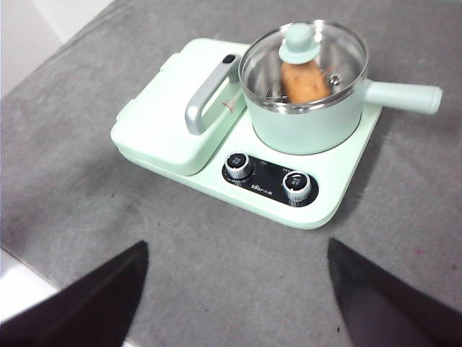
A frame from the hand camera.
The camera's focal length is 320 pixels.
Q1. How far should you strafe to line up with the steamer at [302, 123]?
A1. 77 millimeters to the right.

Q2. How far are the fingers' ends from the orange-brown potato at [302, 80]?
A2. 314 millimeters.

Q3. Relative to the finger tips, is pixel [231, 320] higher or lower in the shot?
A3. Lower.

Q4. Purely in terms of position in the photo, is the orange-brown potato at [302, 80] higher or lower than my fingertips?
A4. Higher.

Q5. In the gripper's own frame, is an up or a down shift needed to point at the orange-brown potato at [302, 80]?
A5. Up.

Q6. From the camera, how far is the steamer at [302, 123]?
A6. 380 millimeters.

